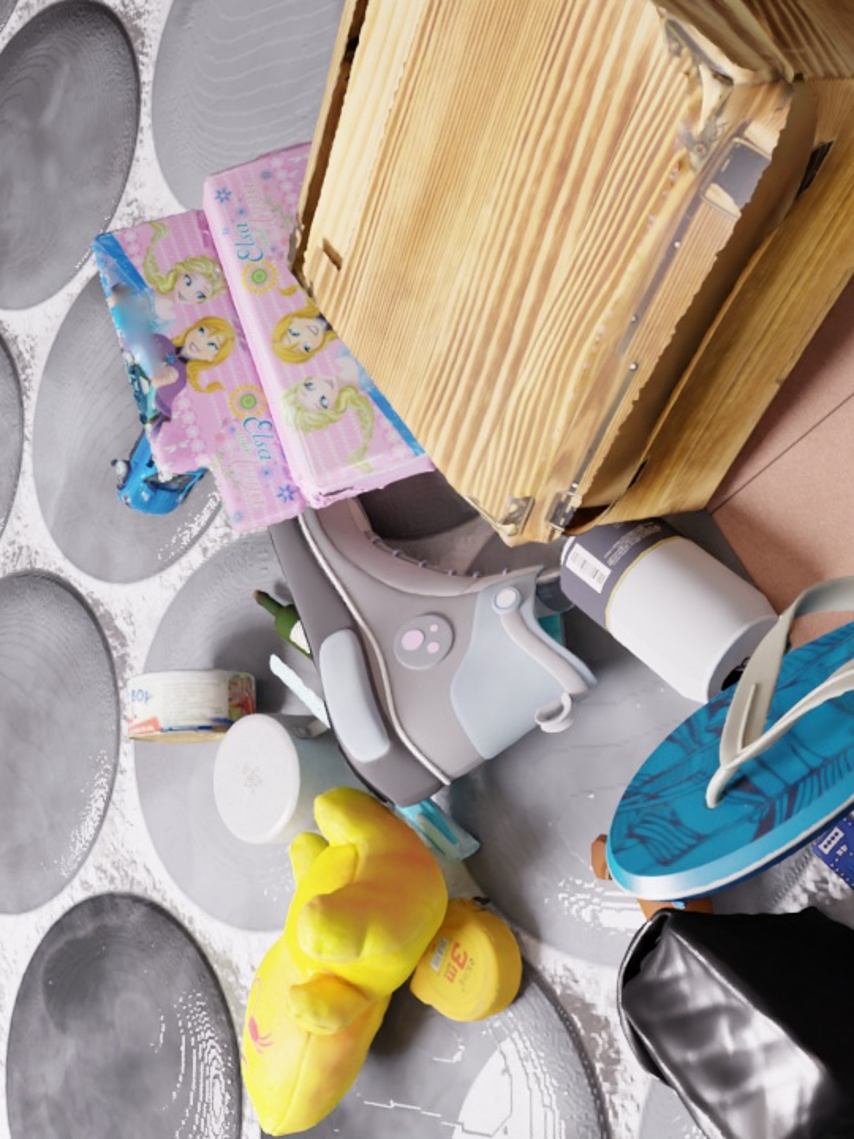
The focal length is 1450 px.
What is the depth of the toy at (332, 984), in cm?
84.2
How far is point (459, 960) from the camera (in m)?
0.81
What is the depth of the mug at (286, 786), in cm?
90.6
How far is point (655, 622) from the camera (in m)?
0.72
